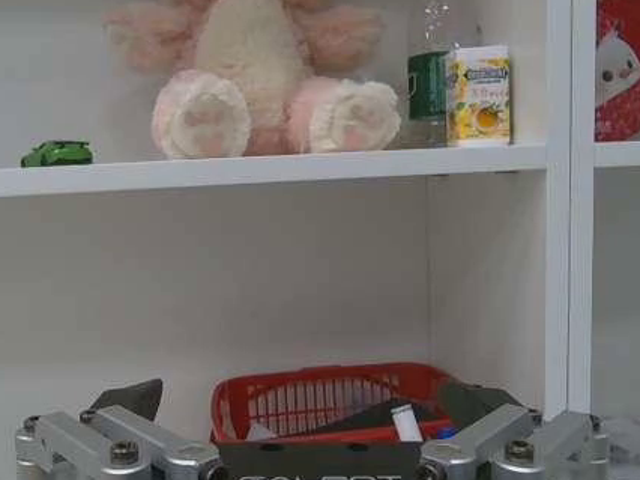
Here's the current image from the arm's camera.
[request] Estimate the real-world distance between the red basket @ [332, 402] and point [633, 431]. I need it in m.
[reply] 0.359 m
[request] How far back from the lens is the red basket @ [332, 402] in m?
[reply] 0.676 m
[request] Give me the depth of point [149, 324]. I need it in m.
[reply] 0.642 m
[request] depth from camera for point [484, 107]
I need it in m.
[reply] 0.486 m
[request] Now find how far point [571, 157] is from point [44, 39]. I need it in m.
[reply] 0.512 m
[request] Taking point [571, 157] as the reference, how far behind it is point [633, 431] in depth in m?
[reply] 0.264 m
[request] Is point [492, 252] or point [181, 404] the nearer one?
[reply] point [492, 252]
[request] depth of point [44, 39]
I need it in m.
[reply] 0.594 m
